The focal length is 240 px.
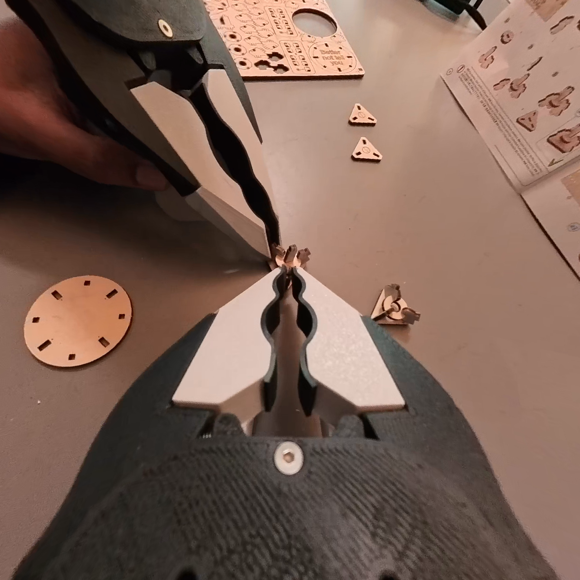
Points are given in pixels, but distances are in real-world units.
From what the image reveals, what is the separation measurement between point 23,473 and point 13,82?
18.0cm

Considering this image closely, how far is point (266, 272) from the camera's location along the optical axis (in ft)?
0.562

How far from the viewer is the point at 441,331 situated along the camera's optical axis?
0.582 feet

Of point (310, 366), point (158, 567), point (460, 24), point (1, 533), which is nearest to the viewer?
point (158, 567)

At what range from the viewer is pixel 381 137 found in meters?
0.239

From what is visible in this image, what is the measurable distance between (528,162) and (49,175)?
0.404 m

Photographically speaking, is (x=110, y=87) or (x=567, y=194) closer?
(x=110, y=87)

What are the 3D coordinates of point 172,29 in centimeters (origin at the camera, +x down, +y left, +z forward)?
(-11.1, 5.0, 10.4)

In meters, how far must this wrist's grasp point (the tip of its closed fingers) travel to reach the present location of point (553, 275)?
0.238

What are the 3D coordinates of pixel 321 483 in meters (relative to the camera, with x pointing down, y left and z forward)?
(0.037, -0.006, 0.046)

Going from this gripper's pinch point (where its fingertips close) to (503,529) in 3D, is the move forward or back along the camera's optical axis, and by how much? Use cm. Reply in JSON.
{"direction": "back", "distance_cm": 10.9}

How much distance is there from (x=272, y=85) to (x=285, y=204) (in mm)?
140

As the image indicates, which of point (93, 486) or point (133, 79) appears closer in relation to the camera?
point (93, 486)

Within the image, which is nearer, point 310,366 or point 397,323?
point 310,366

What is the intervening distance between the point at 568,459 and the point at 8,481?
320 mm

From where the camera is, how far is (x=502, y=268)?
20.6 cm

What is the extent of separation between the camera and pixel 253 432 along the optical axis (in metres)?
0.137

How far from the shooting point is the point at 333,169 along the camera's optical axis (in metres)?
0.214

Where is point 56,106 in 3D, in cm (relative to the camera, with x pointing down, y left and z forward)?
(-8.6, 11.0, 11.4)

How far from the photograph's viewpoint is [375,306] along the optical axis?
17.2 centimetres

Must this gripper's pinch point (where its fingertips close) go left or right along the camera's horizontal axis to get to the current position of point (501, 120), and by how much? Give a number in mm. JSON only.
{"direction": "right", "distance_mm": 218}

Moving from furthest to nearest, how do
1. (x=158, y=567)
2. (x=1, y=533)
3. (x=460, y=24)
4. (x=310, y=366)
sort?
(x=460, y=24)
(x=1, y=533)
(x=310, y=366)
(x=158, y=567)

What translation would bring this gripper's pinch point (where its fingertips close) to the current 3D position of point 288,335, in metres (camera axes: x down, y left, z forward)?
(0.044, 0.001, 0.006)

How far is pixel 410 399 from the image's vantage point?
65mm

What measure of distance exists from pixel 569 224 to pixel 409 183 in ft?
0.472

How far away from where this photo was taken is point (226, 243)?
6.84 inches

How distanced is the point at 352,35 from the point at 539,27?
0.180m
